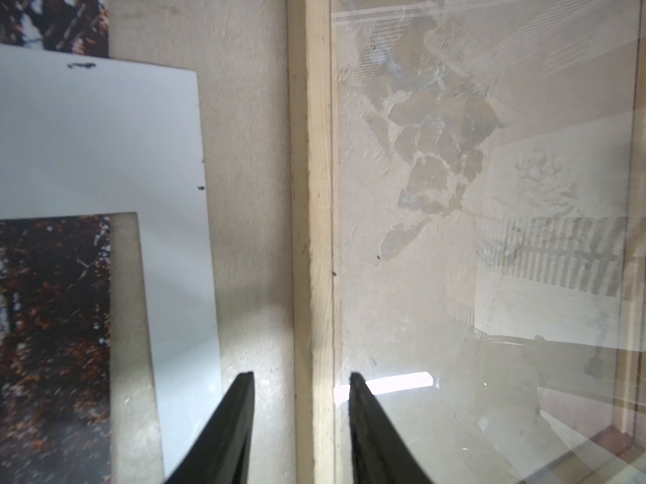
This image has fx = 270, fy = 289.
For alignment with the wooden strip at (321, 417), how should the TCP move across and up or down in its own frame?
Right: 0.9 cm; down: 2.6 cm
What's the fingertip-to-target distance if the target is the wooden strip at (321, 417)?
Around 2.8 cm
